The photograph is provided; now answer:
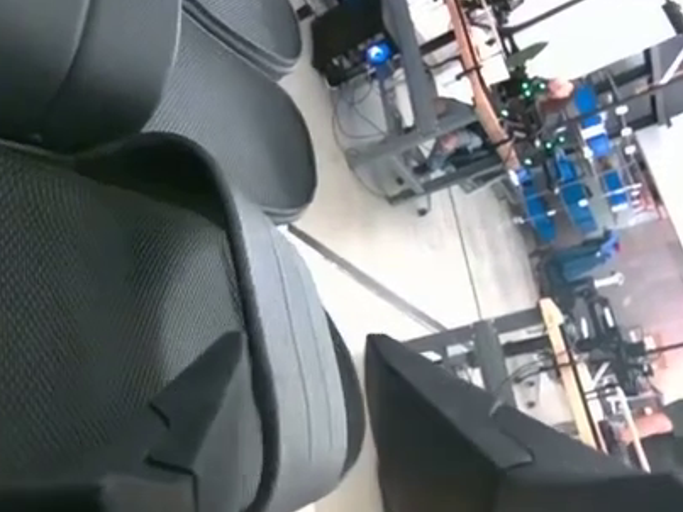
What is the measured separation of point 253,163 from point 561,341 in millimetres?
2683

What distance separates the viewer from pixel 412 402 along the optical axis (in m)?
0.085

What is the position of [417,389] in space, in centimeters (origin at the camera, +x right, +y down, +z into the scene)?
(1.1, 2.0, 8.4)

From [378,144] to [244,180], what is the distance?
10.600 ft

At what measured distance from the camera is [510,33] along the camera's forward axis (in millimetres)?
3882

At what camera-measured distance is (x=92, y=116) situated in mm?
127

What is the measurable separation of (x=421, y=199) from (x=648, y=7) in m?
1.842

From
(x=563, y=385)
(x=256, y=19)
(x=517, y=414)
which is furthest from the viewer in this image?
(x=563, y=385)

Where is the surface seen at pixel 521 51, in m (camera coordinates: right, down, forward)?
(1.021, -1.180, 3.355)

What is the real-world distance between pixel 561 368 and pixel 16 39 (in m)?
2.815

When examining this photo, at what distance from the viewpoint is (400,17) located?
11.308 ft

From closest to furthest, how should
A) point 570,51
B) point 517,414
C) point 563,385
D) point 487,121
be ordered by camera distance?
point 517,414, point 563,385, point 487,121, point 570,51

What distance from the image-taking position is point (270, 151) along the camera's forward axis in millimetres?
230

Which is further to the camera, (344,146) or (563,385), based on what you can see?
(344,146)

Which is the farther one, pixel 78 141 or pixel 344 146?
pixel 344 146

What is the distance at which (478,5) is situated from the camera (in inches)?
143.61

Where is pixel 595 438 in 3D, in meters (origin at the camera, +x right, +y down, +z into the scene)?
(1.070, 0.777, 2.499)

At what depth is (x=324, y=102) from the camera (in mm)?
3285

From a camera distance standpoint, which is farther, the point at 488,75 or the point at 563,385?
the point at 488,75

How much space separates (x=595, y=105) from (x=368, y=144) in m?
2.363

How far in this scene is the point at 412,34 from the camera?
340.2 cm

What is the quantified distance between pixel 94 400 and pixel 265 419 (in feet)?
0.148

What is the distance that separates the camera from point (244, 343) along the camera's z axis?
0.331ft
